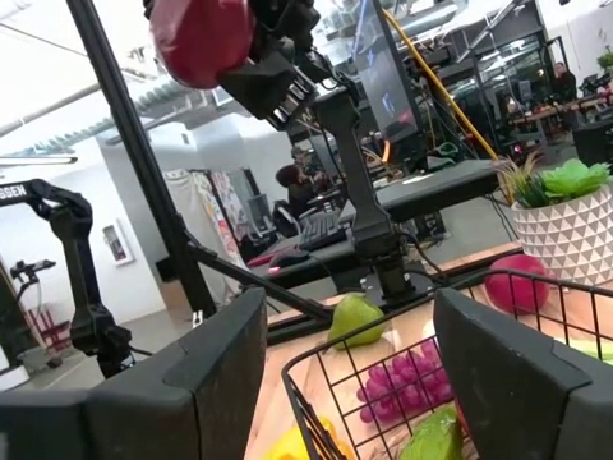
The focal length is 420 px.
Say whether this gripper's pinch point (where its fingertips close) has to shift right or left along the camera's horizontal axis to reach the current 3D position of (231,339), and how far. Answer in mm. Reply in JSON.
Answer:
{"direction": "left", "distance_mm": 27}

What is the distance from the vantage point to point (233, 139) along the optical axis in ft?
16.649

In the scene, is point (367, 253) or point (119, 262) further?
point (119, 262)

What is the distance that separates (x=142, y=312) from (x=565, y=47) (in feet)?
19.015

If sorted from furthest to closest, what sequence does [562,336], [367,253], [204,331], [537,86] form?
[537,86] → [367,253] → [562,336] → [204,331]

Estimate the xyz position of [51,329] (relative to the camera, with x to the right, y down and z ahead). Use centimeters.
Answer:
(-272.5, 106.1, 445.8)

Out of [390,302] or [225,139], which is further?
[225,139]

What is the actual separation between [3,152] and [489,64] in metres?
5.375

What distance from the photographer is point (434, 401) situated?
42.0 cm

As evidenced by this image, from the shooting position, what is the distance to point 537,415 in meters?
0.064

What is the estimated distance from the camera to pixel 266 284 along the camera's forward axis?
798 mm

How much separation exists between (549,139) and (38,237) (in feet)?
18.857

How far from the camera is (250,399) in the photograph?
87 mm

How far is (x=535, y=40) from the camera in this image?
15.542 feet

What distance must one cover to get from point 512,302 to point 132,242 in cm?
476.8

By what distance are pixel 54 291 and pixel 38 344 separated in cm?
55.2

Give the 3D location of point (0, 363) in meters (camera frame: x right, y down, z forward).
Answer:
(-3.005, 1.314, 4.098)

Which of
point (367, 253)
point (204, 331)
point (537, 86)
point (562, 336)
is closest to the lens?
point (204, 331)

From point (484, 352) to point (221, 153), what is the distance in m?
5.199

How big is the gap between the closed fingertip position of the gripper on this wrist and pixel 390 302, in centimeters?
66.9

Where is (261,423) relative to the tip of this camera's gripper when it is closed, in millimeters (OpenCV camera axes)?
(-73, 237, 437)

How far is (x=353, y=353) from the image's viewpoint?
2.055 ft

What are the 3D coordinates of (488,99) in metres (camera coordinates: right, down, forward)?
(2.147, -1.542, 4.793)

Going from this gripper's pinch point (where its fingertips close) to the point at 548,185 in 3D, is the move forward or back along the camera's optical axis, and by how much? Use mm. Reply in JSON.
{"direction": "forward", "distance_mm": 451}

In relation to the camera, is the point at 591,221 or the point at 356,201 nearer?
the point at 591,221

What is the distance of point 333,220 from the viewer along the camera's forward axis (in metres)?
1.415

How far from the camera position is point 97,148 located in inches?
177.00
